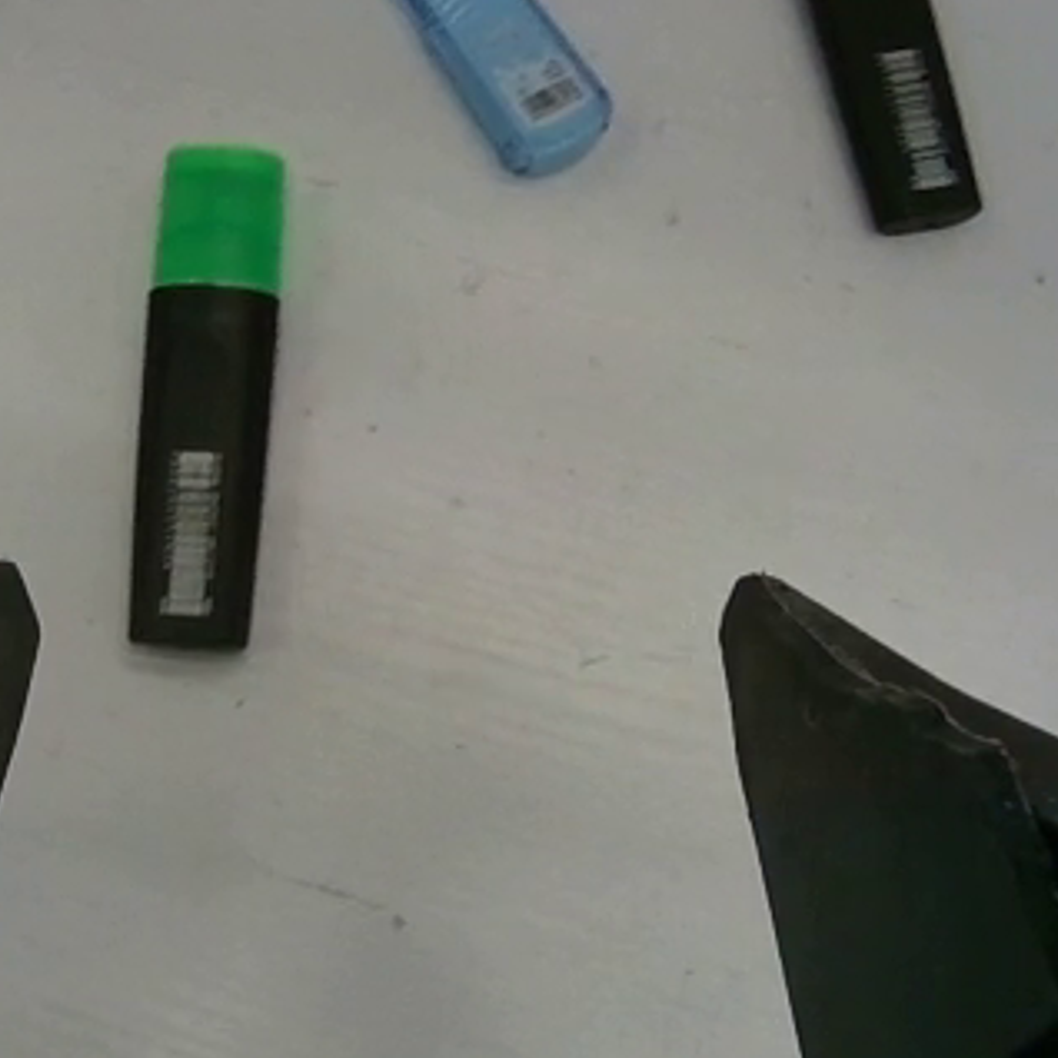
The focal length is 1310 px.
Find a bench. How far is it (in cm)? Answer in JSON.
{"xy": [464, 743], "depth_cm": 25.9}
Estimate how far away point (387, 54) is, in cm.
29.7
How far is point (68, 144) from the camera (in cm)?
29.0
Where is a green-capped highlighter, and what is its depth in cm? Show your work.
Position in the image: (197, 394)
Opposite edges: (188, 650), (226, 146)
Size in the image = sqrt((226 - 188)**2 + (650 - 146)**2) = 505 px
Physical size ~ 10.5 cm
Depth = focal length * physical size / size in the image = 1310 * 10.5 / 505 = 27.2 cm
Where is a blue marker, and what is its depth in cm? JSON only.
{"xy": [480, 11], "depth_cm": 28.5}
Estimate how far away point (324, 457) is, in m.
0.27
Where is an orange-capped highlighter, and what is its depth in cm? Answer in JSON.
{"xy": [873, 11], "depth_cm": 28.6}
